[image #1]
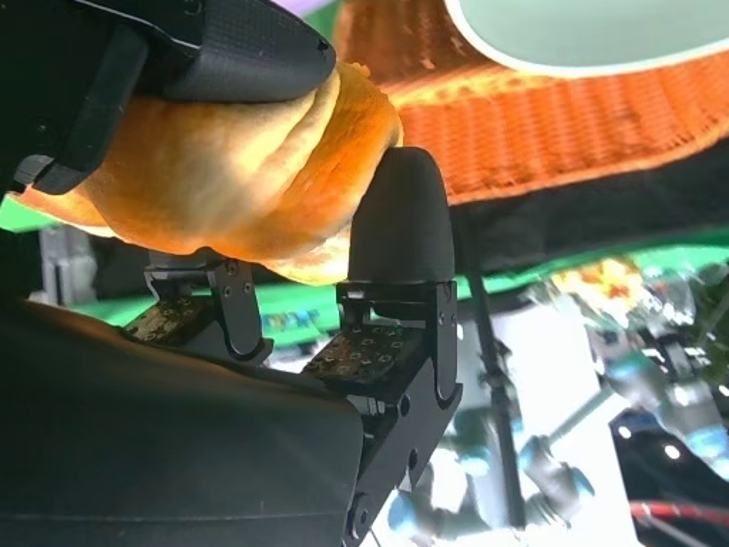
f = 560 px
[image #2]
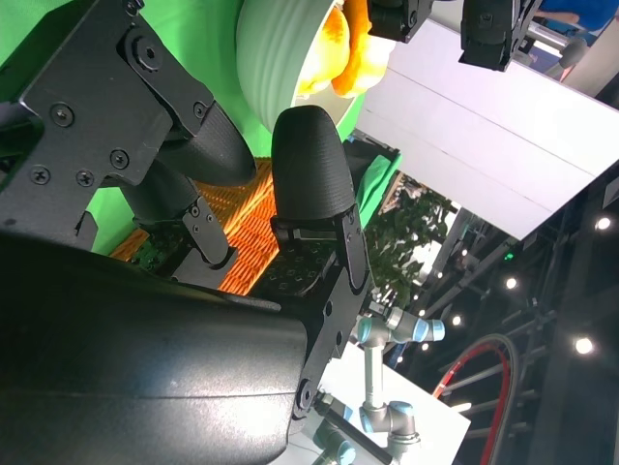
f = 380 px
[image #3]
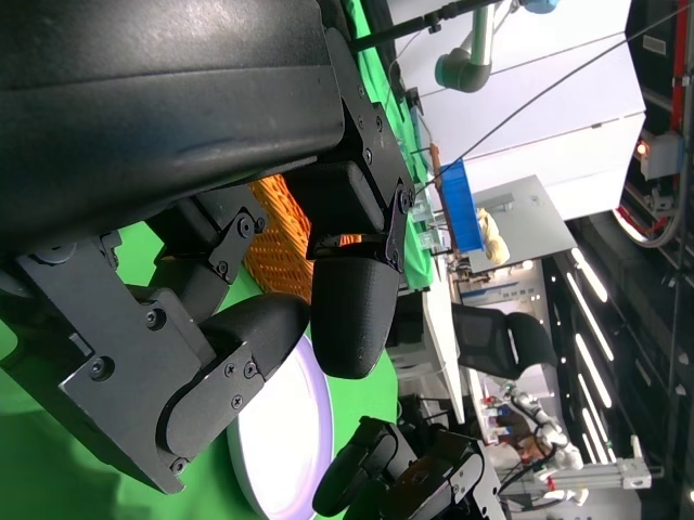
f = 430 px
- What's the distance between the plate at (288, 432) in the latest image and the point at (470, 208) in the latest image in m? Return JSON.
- {"estimate_m": 0.871}
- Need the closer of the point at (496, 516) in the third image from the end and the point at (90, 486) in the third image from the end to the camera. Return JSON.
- {"estimate": "point at (90, 486) in the third image from the end"}
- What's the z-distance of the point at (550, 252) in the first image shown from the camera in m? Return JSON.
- {"estimate_m": 0.879}
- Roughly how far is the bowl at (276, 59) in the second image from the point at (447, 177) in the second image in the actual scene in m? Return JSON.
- {"estimate_m": 2.726}
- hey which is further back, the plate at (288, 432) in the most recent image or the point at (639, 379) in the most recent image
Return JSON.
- {"estimate": "point at (639, 379) in the most recent image"}
